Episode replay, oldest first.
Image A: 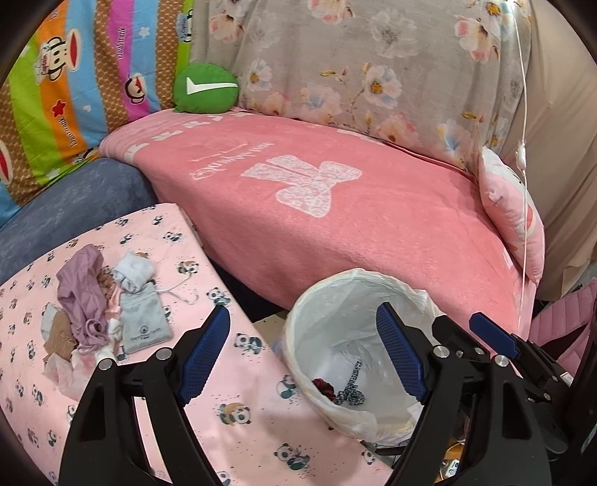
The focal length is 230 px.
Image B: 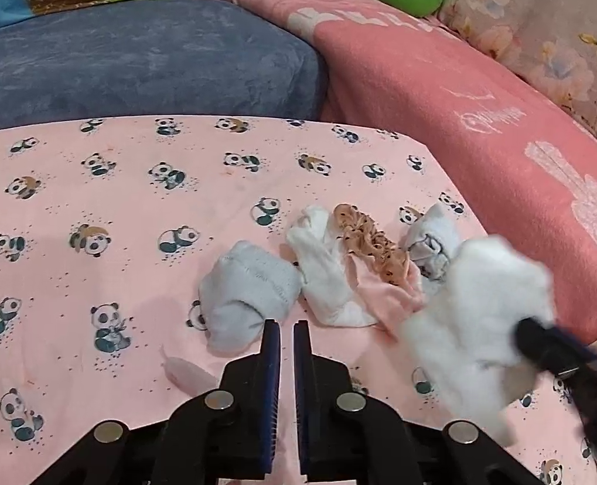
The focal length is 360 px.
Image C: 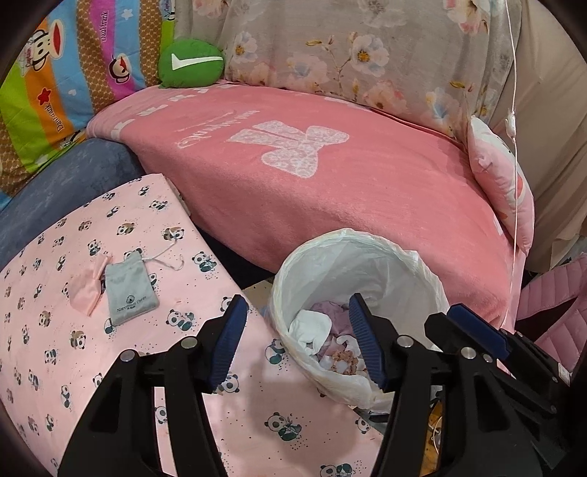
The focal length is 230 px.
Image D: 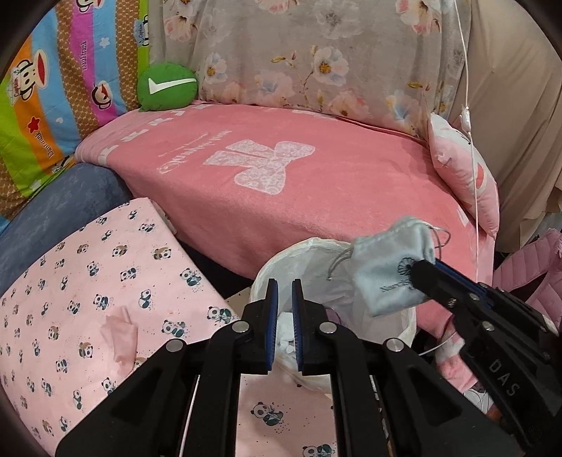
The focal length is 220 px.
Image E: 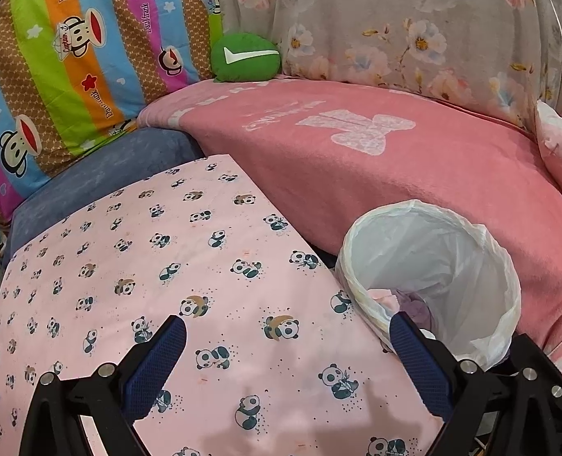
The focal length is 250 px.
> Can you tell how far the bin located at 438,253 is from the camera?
0.359 m from the camera.
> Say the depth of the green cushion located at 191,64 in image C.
Close to 0.747 m.
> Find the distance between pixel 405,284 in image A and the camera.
I'd estimate 0.341 m.
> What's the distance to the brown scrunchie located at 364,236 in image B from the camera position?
Approximately 0.277 m.
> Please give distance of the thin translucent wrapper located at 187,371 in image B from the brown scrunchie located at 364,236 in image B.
Roughly 0.163 m.
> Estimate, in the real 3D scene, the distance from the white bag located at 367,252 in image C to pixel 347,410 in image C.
Straight line: 0.241 m.
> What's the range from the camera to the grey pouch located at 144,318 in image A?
Estimated at 0.244 m.
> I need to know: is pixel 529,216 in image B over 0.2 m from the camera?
Yes
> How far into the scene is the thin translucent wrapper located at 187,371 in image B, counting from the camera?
That's 0.205 m.
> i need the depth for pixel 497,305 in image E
Somewhere near 0.230 m.
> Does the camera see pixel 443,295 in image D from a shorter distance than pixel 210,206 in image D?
Yes
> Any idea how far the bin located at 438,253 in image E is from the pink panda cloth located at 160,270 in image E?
Just about 0.426 m.
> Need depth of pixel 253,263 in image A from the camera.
Somewhere near 0.476 m.
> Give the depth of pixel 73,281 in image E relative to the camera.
Pixel 73,281 in image E sits about 0.293 m away.
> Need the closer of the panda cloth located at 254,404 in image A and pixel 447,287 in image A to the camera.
Looks like the panda cloth located at 254,404 in image A.
